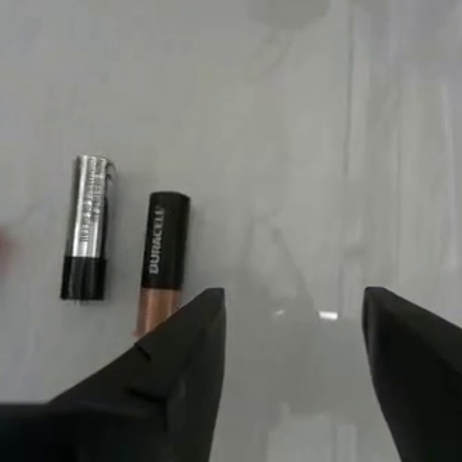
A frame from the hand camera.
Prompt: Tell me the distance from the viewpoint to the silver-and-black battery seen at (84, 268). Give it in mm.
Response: 147

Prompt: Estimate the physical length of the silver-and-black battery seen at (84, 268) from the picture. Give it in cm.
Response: 4.8

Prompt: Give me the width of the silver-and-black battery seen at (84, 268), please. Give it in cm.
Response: 1.3

